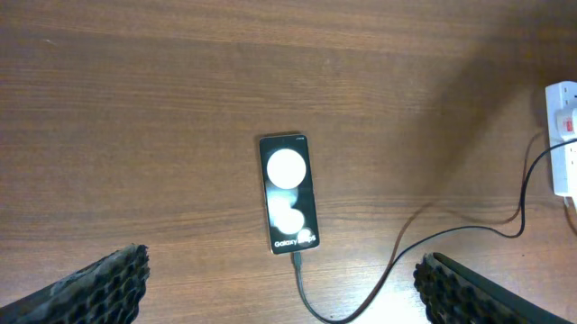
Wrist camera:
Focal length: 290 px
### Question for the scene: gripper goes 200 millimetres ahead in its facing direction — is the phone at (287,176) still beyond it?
Yes.

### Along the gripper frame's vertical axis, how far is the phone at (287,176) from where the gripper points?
Down by 130 millimetres.

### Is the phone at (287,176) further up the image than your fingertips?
Yes.

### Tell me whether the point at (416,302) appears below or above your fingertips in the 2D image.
Below.

